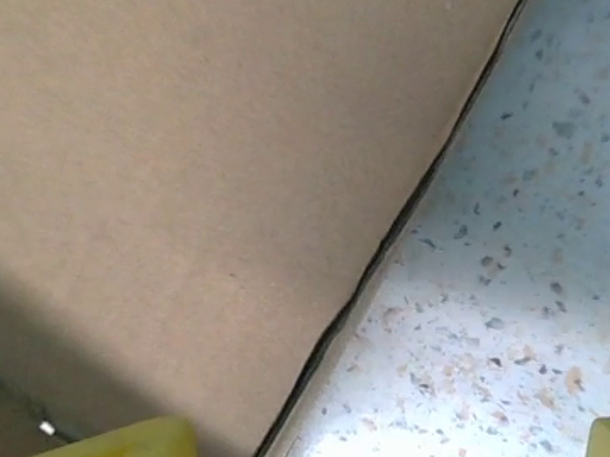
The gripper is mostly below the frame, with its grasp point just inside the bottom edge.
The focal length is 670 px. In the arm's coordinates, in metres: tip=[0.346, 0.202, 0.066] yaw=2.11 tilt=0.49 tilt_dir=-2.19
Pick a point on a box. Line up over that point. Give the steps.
Box: pixel (165, 41)
Going straight down, the gripper lands at: (439, 360)
Error right in the picture ~ -0.063 m
Error up in the picture ~ 0.072 m
Picture right, in the arm's axes = (cos(yaw), sin(yaw)) = (cos(2.11), sin(2.11)) = (-0.513, 0.858)
Picture up, in the arm's axes = (-sin(yaw), cos(yaw)) = (-0.858, -0.513)
Move = error right * picture right + error up * picture up = -0.063 * (-0.513, 0.858) + 0.072 * (-0.858, -0.513) = (-0.029, -0.091) m
Goal = tip + move = (0.346, 0.202) + (-0.029, -0.091) = (0.317, 0.111) m
Length of the move = sqrt((-0.029)**2 + (-0.091)**2) = 0.096 m
Lined up already (within 0.02 m)? 0.096 >= 0.02, so no
